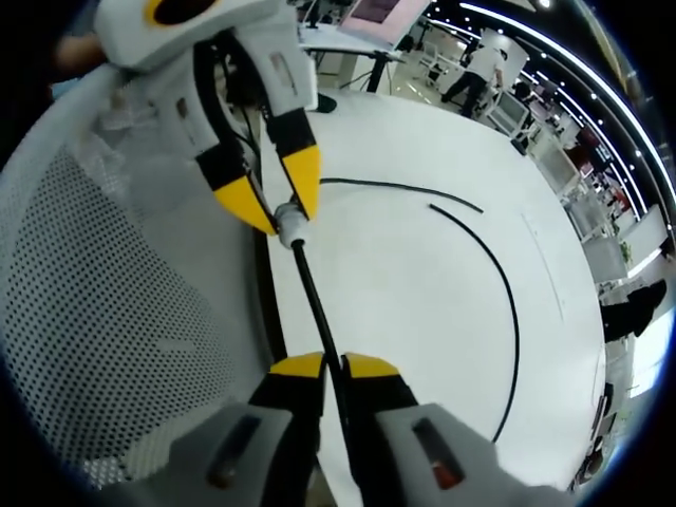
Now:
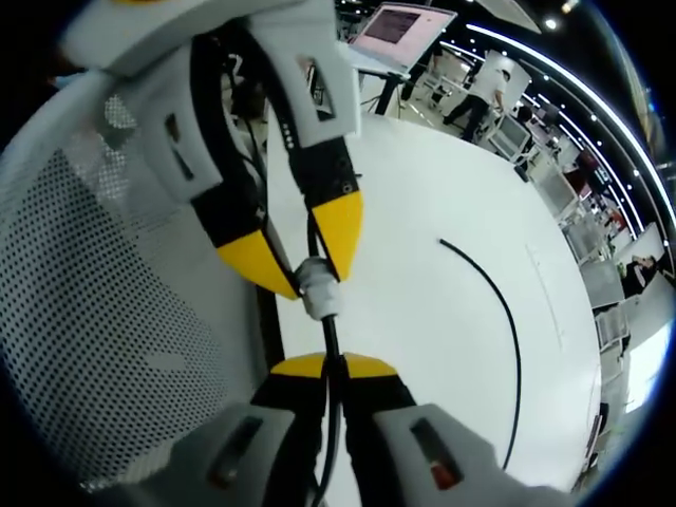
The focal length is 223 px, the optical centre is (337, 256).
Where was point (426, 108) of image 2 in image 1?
[423, 86]
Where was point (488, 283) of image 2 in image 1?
[485, 252]
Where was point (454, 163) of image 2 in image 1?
[448, 136]
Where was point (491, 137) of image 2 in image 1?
[490, 114]
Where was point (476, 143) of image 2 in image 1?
[475, 119]
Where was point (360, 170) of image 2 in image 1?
[351, 145]
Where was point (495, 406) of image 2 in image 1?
[496, 376]
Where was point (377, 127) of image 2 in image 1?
[368, 103]
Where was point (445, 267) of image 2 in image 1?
[438, 235]
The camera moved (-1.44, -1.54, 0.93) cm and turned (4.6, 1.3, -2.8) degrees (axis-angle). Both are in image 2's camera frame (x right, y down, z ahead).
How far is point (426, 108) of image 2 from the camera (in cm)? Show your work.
Same point in image 1: (423, 86)
Lens distortion: too large to triangulate
Depth by eye ≈ 340.7 cm
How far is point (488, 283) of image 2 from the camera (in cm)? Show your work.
Same point in image 1: (485, 252)
Lens distortion: too large to triangulate
Depth by eye ≈ 30.1 cm
